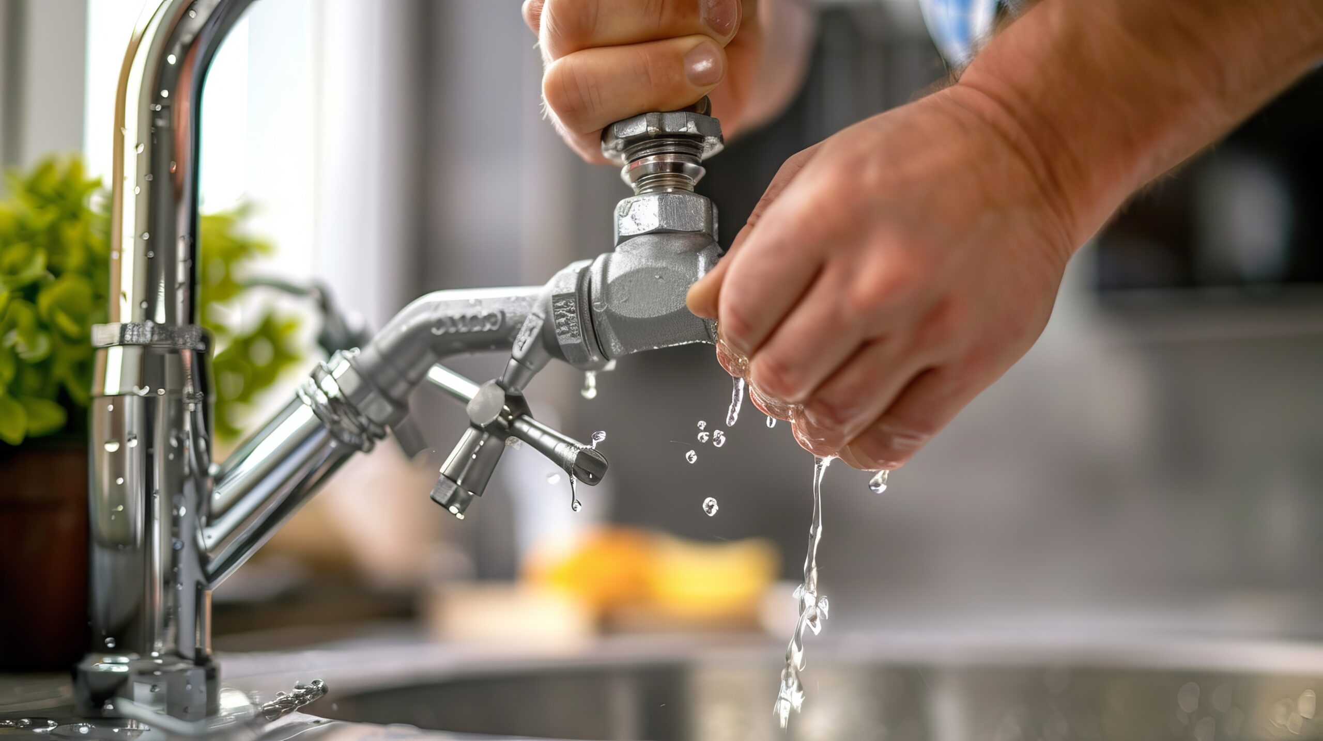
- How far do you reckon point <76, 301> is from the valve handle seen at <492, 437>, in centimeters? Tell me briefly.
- The distance is about 21.2 centimeters.
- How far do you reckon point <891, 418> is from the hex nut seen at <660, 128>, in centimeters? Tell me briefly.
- The distance is about 11.3 centimeters.
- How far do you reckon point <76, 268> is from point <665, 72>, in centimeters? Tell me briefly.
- The distance is about 27.1 centimeters.
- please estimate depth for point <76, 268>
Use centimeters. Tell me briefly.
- Its depth is about 56.7 centimeters.
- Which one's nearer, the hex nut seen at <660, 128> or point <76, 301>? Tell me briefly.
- The hex nut seen at <660, 128> is nearer.
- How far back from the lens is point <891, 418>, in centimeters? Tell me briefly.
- It's roughly 38.7 centimeters from the lens.
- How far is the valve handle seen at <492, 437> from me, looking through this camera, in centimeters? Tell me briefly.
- It's roughly 44.3 centimeters from the lens.
